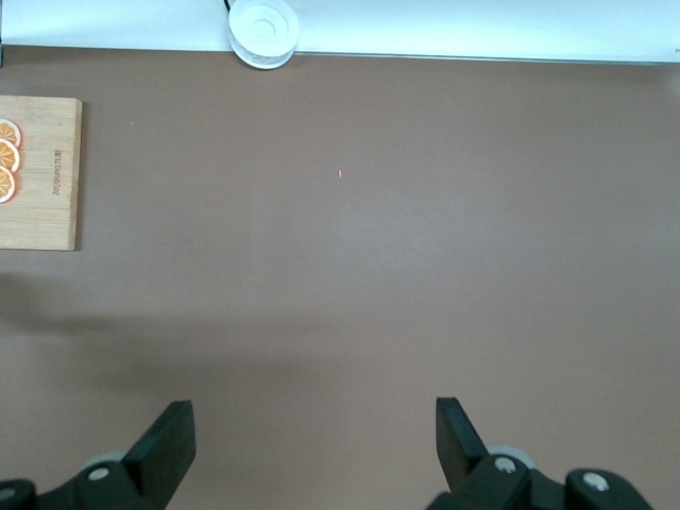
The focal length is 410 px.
The distance from the camera to point (334, 390) is 643 mm.
The image puts point (97, 241) at a depth of 644 mm.
The estimated depth of point (594, 213) from the camera is 653 mm.
